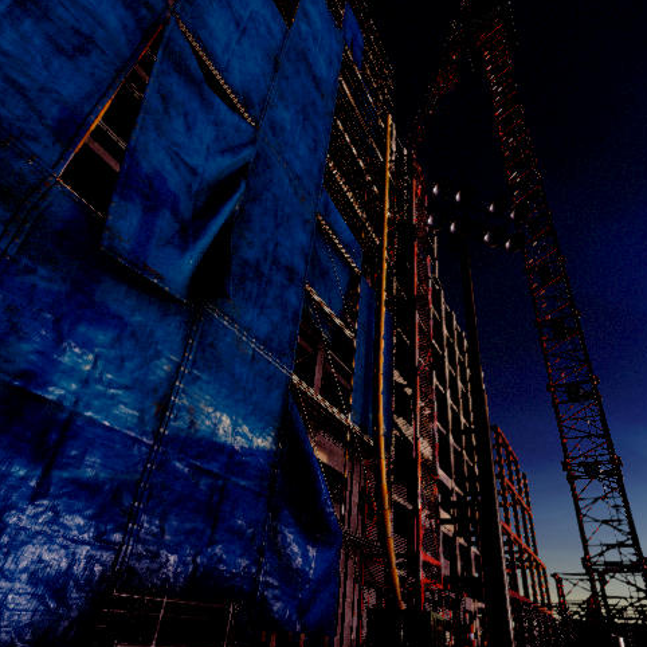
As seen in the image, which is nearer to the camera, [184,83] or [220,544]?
[220,544]

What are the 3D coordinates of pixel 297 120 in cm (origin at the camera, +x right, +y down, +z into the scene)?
(-105, -857, 1933)

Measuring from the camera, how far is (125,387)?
8809 millimetres

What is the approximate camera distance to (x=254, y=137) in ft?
51.1

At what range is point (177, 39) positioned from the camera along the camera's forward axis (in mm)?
13201

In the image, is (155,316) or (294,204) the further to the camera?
(294,204)

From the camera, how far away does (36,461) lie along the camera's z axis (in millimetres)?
7073

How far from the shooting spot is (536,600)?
31494mm

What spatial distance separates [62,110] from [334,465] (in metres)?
15.0

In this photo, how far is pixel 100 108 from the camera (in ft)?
33.7

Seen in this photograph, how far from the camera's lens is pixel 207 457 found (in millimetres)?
10081

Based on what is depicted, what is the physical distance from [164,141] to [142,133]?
665 millimetres

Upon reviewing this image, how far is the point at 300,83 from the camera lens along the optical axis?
808 inches

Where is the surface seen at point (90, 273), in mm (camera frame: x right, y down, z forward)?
(-4606, -948, 8898)

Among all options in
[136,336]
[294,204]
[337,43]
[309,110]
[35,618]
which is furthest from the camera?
[337,43]

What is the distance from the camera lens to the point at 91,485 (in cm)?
768

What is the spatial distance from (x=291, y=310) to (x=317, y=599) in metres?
9.07

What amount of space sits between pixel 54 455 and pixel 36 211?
4.45m

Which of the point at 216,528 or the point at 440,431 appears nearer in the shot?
the point at 216,528

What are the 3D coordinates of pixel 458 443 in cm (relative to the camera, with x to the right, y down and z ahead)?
(1241, 1111, 3793)

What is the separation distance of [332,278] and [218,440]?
34.9 feet

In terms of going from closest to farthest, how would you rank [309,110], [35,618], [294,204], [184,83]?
1. [35,618]
2. [184,83]
3. [294,204]
4. [309,110]

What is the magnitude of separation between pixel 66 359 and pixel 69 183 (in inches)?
303
